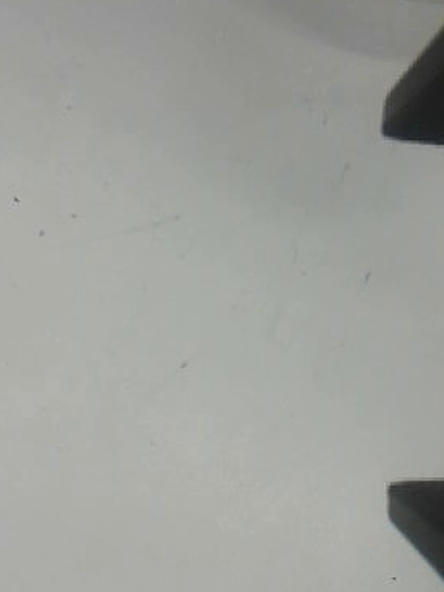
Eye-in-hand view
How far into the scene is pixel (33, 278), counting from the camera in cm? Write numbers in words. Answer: Thirty-three centimetres
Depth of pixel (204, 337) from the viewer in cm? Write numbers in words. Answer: Thirty-three centimetres
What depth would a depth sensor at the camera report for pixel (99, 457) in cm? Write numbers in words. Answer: Thirty-three centimetres
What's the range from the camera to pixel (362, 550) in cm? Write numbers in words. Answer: Thirty-three centimetres
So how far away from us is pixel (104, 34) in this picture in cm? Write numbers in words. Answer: Thirty-three centimetres
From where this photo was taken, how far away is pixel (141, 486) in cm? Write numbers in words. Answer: Thirty-three centimetres
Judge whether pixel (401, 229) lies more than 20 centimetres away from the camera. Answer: Yes
